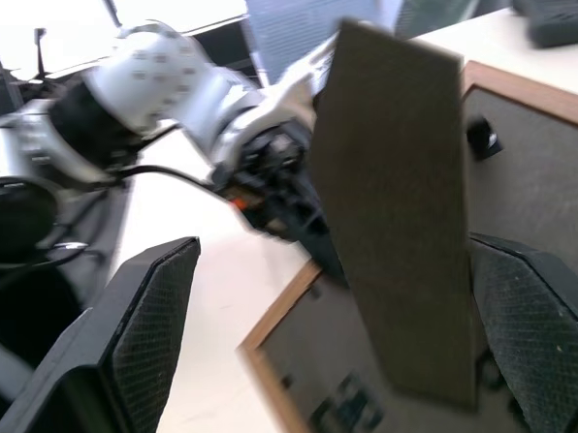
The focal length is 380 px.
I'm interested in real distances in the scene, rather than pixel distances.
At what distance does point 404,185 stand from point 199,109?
19.5 centimetres

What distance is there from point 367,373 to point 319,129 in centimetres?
11.3

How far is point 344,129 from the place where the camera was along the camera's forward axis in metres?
0.098

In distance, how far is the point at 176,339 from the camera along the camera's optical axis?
0.268ft

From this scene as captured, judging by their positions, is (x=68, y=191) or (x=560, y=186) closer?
(x=560, y=186)

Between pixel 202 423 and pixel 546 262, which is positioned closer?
pixel 546 262

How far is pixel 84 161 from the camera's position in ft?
0.874

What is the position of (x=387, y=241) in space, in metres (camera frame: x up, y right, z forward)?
(-0.007, 0.028, 0.107)

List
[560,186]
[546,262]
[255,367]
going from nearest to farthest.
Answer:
[546,262] < [560,186] < [255,367]

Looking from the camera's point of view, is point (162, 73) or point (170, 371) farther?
point (162, 73)

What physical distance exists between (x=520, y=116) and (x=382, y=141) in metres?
0.099

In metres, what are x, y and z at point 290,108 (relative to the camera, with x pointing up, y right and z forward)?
(0.061, 0.001, 0.215)

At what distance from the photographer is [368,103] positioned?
92 mm

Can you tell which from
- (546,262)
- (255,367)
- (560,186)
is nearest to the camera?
(546,262)

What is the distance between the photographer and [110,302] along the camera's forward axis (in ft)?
0.221

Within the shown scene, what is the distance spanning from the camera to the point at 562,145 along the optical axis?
5.66 inches

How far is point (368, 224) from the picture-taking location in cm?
10.7

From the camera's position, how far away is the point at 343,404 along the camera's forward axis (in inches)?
6.55

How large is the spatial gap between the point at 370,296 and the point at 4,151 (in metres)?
0.269

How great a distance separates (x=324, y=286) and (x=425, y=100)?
0.126 metres

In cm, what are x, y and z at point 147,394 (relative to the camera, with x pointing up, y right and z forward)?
(-3.2, -2.5, 6.8)

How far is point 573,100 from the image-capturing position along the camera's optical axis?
0.478 feet

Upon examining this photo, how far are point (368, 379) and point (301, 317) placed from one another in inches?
1.93
